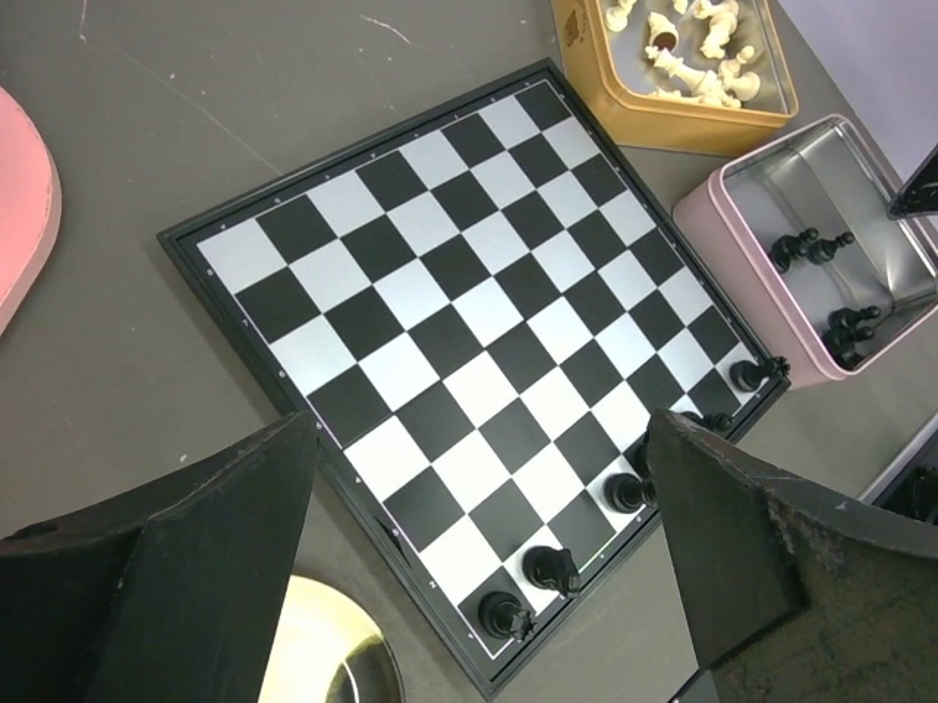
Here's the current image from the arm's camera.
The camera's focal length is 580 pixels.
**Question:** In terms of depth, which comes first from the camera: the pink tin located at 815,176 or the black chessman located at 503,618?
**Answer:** It looks like the black chessman is nearer.

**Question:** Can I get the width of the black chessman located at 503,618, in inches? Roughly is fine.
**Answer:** Looks like 1in.

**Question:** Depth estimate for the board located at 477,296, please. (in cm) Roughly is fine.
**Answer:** 37cm or so.

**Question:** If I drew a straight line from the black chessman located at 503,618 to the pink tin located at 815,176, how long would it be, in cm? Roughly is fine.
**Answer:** Looks like 50cm.

